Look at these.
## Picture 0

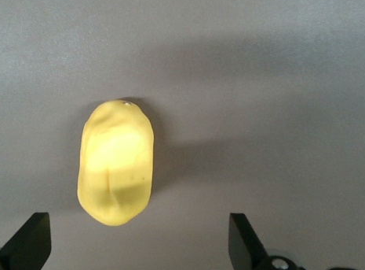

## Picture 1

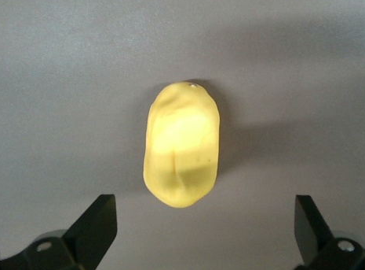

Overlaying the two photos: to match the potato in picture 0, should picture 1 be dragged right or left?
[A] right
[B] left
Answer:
B
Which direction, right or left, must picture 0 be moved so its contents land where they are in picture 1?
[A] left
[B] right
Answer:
B
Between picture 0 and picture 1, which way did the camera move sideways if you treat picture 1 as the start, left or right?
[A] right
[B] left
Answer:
A
